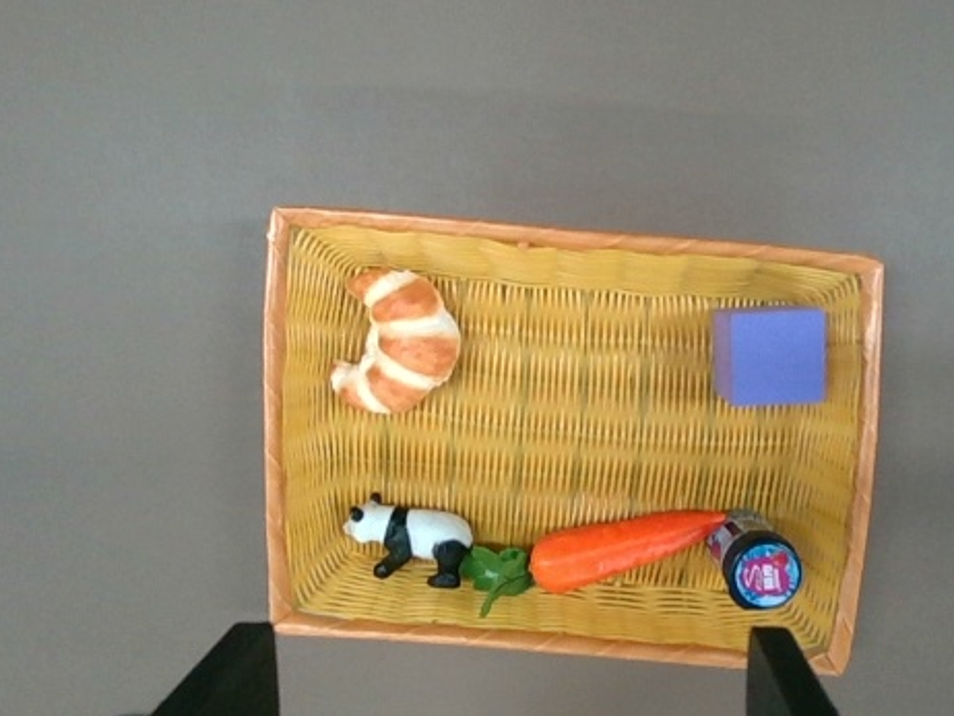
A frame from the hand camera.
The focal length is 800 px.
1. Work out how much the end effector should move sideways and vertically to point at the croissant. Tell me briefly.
Just 0.088 m to the left and 0.042 m up.
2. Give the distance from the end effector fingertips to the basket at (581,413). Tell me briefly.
approx 0.417 m
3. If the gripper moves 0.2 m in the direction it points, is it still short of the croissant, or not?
yes
